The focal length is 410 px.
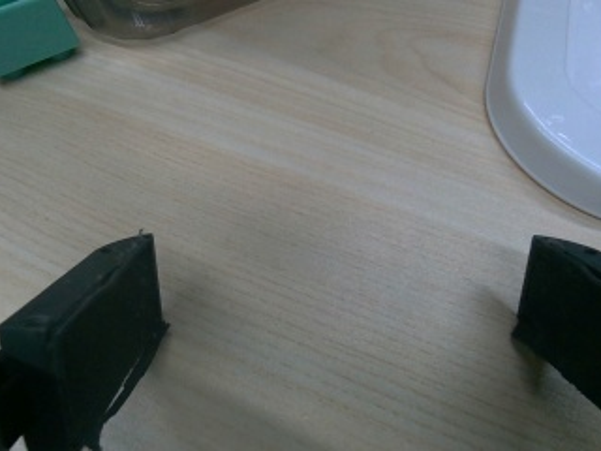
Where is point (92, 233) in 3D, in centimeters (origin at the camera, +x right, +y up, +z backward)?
(-5.6, -0.2, -11.0)

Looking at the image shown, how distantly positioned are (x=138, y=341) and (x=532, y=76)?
0.410 feet

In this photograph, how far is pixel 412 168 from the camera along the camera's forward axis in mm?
119

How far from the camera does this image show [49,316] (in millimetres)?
53

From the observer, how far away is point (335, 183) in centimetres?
11.7

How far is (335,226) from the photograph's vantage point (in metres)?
0.11

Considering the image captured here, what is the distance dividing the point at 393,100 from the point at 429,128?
1.5 cm

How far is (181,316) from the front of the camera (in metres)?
0.10

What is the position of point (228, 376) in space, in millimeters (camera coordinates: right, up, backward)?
(-16, -34, -93)

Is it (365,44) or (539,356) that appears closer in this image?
(539,356)

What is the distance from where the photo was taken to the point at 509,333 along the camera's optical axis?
9.6 centimetres

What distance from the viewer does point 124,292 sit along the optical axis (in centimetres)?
6.9

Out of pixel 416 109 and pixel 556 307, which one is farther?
pixel 416 109

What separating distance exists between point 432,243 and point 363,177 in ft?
0.09

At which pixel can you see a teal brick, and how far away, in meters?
(4, 32), 0.126 meters

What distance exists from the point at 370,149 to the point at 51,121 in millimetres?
101

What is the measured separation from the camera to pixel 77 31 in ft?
0.49
